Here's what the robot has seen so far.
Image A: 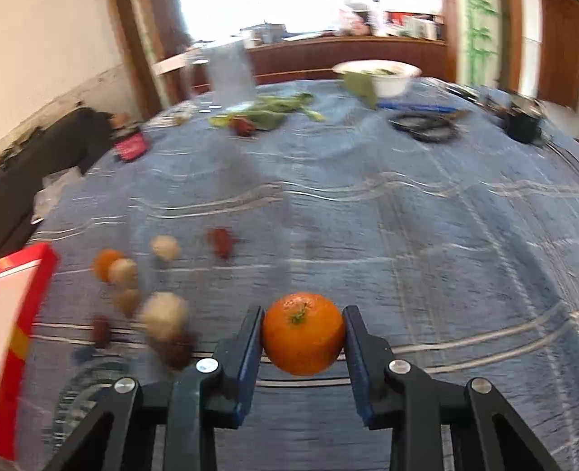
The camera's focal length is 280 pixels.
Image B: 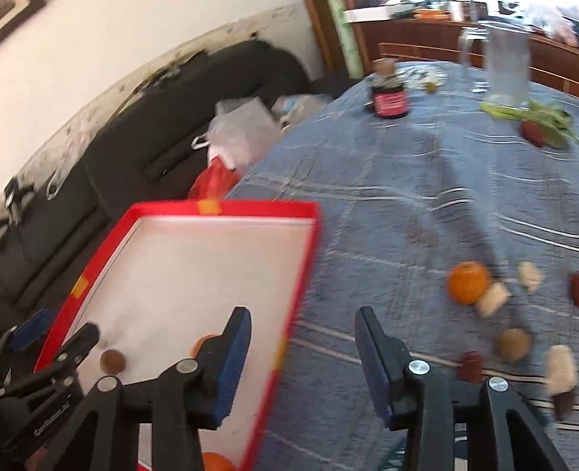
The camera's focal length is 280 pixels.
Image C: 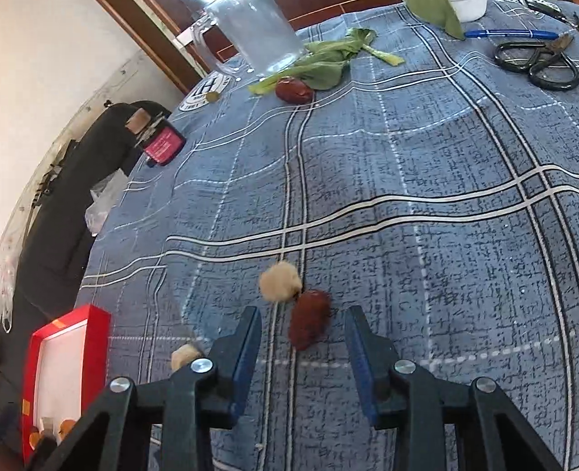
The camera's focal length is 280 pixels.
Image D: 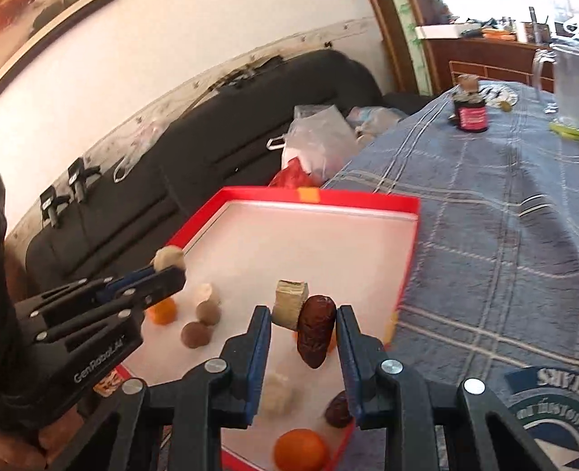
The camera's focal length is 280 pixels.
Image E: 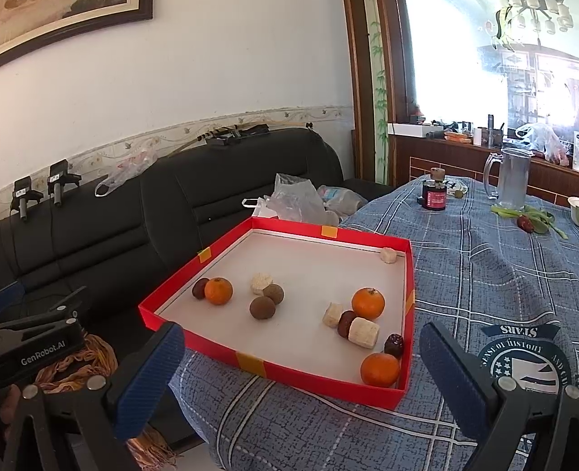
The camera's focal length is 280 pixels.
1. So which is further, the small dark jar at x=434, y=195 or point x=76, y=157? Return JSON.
{"result": "point x=76, y=157"}
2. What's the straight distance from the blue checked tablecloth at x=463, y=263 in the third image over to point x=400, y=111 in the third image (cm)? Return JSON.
{"result_cm": 13.8}
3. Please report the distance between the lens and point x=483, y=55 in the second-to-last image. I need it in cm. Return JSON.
{"result_cm": 69.9}
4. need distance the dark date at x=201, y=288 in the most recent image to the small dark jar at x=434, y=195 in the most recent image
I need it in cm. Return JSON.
{"result_cm": 50.5}
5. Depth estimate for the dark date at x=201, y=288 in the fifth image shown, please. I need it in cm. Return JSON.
{"result_cm": 30.6}
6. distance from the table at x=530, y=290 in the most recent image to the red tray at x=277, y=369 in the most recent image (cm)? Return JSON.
{"result_cm": 32.1}
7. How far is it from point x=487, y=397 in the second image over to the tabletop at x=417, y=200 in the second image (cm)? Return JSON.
{"result_cm": 22.2}
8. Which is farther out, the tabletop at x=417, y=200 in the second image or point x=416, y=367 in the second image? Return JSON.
{"result": "tabletop at x=417, y=200 in the second image"}
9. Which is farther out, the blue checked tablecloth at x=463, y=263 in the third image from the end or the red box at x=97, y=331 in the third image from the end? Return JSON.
{"result": "red box"}
